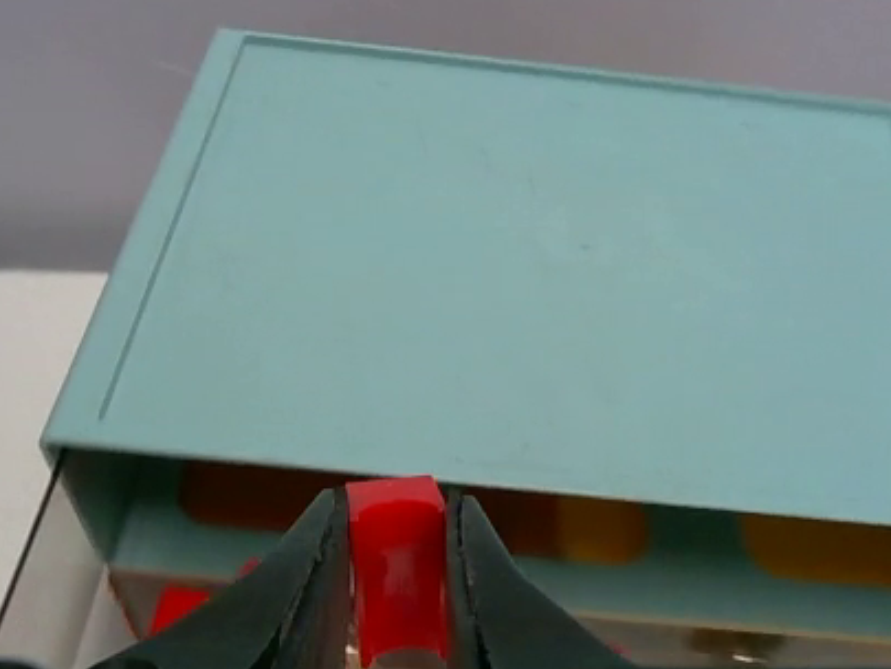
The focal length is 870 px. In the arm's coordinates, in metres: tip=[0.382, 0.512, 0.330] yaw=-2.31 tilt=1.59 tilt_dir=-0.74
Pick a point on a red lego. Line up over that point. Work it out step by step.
Red lego: pixel (397, 579)
Where the gripper would land: (401, 516)
Offset right in the image ~ -0.001 m
Offset up in the image ~ -0.011 m
Image right, in the arm's axes = (cos(yaw), sin(yaw)) = (cos(-2.31), sin(-2.31)) = (-0.674, -0.739)
Image up, in the arm's axes = (-sin(yaw), cos(yaw)) = (0.739, -0.674)
Move = offset right * image right + offset up * image up = -0.001 * (-0.674, -0.739) + (-0.011) * (0.739, -0.674) = (-0.007, 0.008) m
New position = tip + move = (0.382, 0.512) + (-0.007, 0.008) = (0.375, 0.520) m
Length of the move = sqrt((-0.007)**2 + 0.008**2) = 0.011 m
Already lined up (within 0.02 m)? 0.011 < 0.02, so yes
